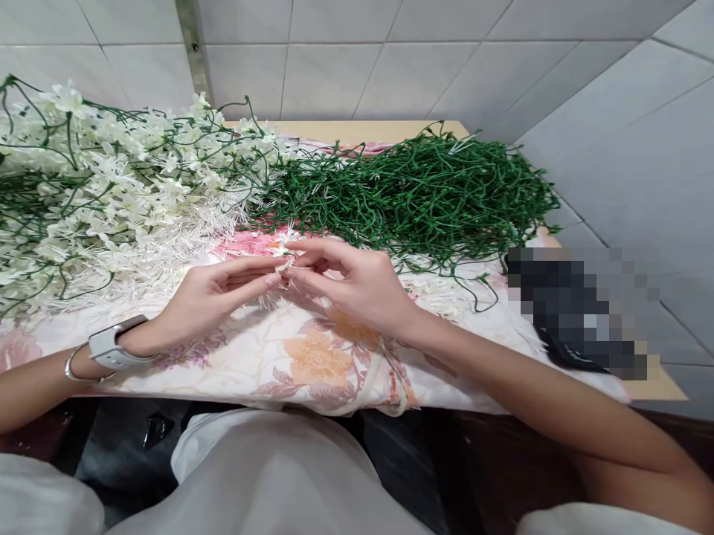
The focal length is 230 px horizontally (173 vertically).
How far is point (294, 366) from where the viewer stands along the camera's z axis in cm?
22.7

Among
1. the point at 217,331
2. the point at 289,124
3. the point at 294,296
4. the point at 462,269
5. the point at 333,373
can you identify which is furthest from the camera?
the point at 289,124

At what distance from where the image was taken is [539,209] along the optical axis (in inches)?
16.67

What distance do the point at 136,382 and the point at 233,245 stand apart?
0.727ft

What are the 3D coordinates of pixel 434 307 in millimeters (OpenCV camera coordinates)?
(77, 60, 320)

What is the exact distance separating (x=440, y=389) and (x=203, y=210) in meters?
0.35

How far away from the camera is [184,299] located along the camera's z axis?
0.14 meters

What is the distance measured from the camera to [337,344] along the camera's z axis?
10.02 inches

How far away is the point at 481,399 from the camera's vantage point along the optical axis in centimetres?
29.5

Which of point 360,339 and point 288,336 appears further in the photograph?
point 360,339

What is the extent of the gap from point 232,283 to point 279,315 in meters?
0.08

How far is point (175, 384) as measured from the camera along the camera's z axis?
6.90 inches

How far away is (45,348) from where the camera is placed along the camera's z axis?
0.442ft

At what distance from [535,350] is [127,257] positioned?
0.45 m

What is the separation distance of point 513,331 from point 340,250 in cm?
24.6

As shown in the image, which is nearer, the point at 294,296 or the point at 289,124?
the point at 294,296

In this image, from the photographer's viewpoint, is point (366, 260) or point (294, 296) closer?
point (366, 260)

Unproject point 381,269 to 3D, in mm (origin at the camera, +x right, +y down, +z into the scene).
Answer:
(15, 2, 192)

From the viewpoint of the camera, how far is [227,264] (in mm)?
166

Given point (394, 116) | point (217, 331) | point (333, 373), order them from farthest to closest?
1. point (394, 116)
2. point (333, 373)
3. point (217, 331)

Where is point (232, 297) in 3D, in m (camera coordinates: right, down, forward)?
(-0.089, 0.031, 0.159)

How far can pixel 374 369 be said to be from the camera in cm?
25.7

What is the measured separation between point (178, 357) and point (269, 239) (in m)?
0.21
